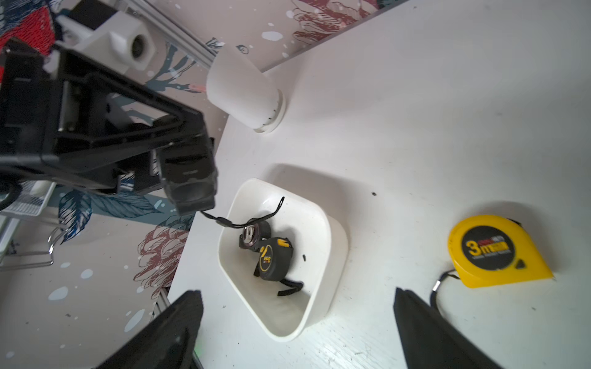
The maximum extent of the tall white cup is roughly 17.5 cm.
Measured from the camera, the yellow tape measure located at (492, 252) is 17.6 cm away.
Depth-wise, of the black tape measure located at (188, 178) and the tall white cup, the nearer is the black tape measure.
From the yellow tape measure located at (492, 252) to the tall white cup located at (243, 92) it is 42.7 cm.
